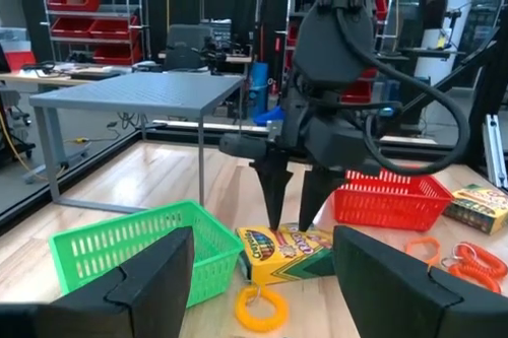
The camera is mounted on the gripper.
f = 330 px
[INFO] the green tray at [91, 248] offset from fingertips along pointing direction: 19.0 centimeters
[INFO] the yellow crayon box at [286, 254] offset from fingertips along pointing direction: 20.3 centimeters
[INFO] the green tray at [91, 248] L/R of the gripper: left
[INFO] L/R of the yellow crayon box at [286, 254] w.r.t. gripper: right
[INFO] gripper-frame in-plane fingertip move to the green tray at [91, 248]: left 15.4 centimeters and down 11.5 centimeters
